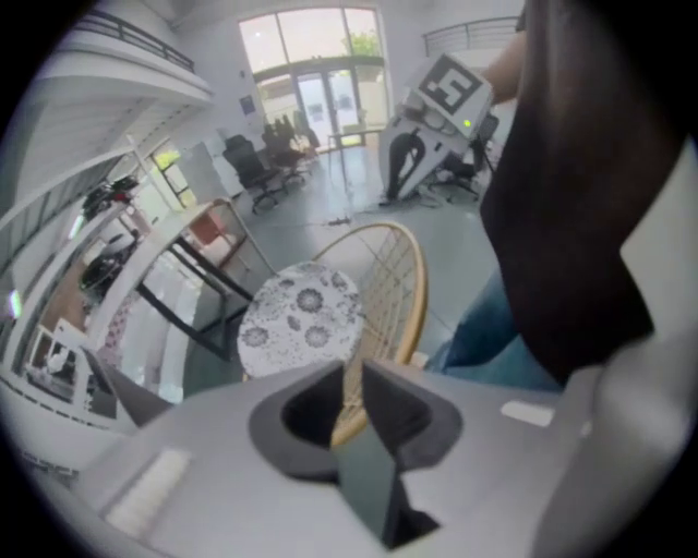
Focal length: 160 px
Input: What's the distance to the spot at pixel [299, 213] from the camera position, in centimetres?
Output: Its depth is about 197 cm.
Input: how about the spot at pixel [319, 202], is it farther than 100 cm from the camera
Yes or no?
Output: yes
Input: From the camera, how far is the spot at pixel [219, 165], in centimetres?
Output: About 282 cm from the camera.
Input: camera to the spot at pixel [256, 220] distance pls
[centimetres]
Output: The depth is 214 cm.
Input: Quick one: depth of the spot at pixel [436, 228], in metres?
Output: Estimated at 1.35 m.
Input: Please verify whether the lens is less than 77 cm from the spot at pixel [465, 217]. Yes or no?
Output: no
